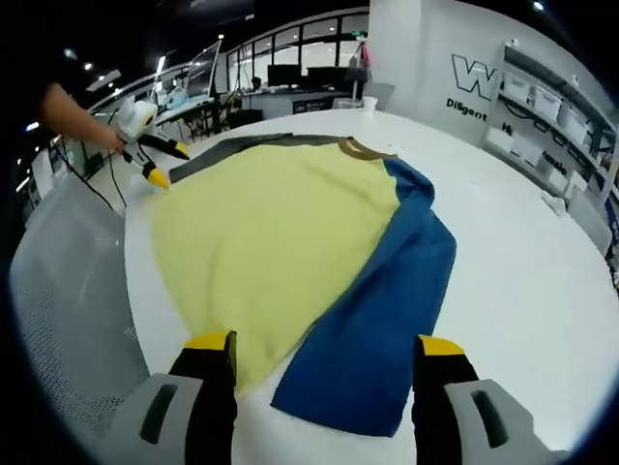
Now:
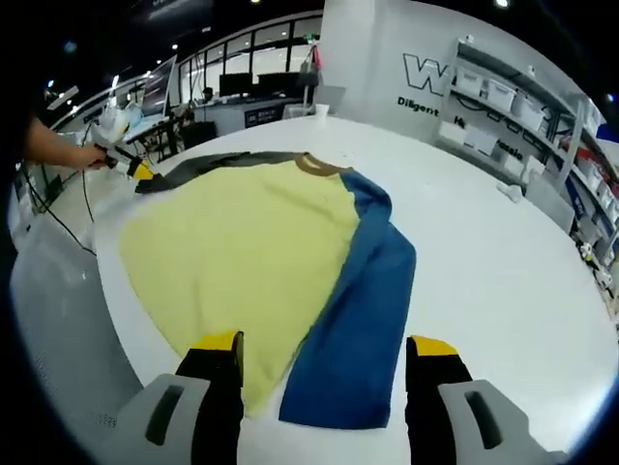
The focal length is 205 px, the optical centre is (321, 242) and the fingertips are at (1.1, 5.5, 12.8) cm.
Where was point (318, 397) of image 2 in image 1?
[320, 389]
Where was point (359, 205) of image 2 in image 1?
[400, 190]
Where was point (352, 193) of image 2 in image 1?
[394, 178]
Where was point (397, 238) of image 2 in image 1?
[438, 227]
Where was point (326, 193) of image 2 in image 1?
[369, 179]
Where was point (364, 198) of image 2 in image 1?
[406, 184]
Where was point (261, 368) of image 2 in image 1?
[264, 347]
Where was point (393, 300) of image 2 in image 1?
[425, 291]
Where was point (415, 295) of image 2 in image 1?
[451, 289]
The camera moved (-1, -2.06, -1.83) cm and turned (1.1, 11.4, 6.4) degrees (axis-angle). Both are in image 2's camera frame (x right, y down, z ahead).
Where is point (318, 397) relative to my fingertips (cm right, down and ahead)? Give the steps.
In image 1: (320, 389)
Lens distortion: too large to triangulate
Estimated depth: about 13.0 cm
Right of the camera: about -0.2 cm
Down from the camera: about 12.5 cm
From the fingertips = (right, down, depth) - fingertips = (-0.2, 12.5, 13.0) - (1.1, 5.5, 12.8) = (-1.3, 7.0, 0.2) cm
Between the fingers? no
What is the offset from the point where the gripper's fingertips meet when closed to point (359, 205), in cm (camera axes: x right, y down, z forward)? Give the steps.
In image 1: (400, 190)
Lens distortion: too large to triangulate
Estimated depth: about 32.0 cm
Right of the camera: about 6.1 cm
Down from the camera: about -5.8 cm
From the fingertips = (right, down, depth) - fingertips = (6.1, -5.8, 32.0) - (1.1, 5.5, 12.8) = (5.0, -11.3, 19.2) cm
Between the fingers? no
